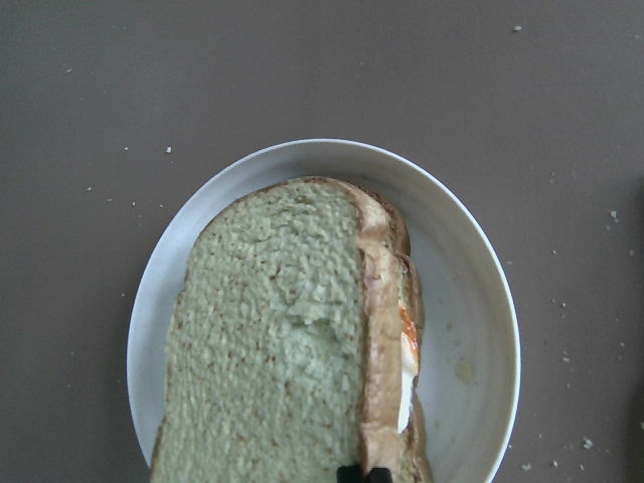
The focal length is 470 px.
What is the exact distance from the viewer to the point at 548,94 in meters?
0.219

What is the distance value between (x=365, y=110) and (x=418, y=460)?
0.581ft

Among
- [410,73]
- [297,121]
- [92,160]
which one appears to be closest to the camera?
[410,73]

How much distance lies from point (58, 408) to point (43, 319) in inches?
2.55

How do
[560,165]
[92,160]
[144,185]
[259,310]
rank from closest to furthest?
[259,310] → [560,165] → [144,185] → [92,160]

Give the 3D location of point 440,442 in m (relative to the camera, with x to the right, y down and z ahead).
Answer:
(0.052, 0.089, 0.206)

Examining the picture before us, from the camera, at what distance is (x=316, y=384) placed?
0.164m

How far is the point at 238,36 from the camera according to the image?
0.308 m

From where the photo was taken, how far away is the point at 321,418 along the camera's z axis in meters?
0.160

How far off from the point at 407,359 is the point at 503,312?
44 millimetres

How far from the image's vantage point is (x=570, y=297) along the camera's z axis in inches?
7.85

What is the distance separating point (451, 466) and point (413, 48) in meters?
0.208

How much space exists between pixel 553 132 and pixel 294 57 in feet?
0.512

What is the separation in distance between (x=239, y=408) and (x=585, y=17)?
0.765 ft

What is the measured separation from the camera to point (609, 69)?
0.210 meters

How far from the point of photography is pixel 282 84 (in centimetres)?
28.6

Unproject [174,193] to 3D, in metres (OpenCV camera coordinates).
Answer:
(-0.097, -0.030, 0.305)

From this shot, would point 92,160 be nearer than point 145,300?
No

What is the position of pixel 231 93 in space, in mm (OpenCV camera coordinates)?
(-59, -95, 301)

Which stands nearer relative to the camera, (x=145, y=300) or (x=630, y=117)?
(x=630, y=117)

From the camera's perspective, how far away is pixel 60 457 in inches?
11.91

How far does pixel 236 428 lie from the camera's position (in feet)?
0.576

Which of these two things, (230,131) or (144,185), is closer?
(230,131)
